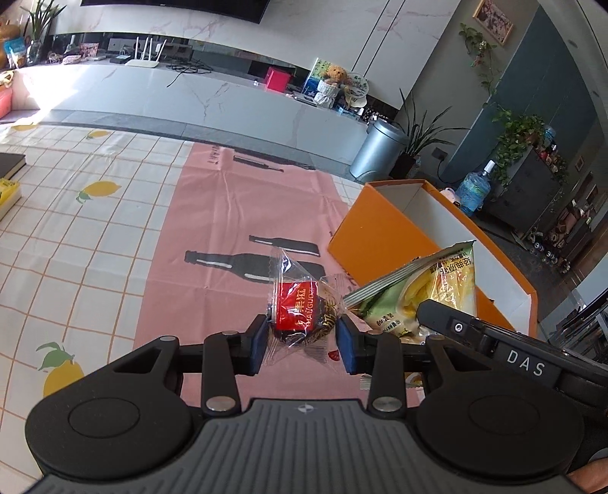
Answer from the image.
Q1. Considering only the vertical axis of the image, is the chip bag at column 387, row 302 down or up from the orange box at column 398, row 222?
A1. Down

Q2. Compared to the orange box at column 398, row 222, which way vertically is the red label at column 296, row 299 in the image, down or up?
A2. Down

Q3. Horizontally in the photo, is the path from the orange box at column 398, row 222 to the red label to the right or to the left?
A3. Left

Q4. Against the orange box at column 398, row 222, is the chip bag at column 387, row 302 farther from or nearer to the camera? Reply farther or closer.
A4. Closer

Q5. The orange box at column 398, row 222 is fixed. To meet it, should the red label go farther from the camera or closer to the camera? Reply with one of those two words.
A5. Farther

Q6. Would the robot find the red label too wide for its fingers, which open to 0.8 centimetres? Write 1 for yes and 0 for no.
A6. 1

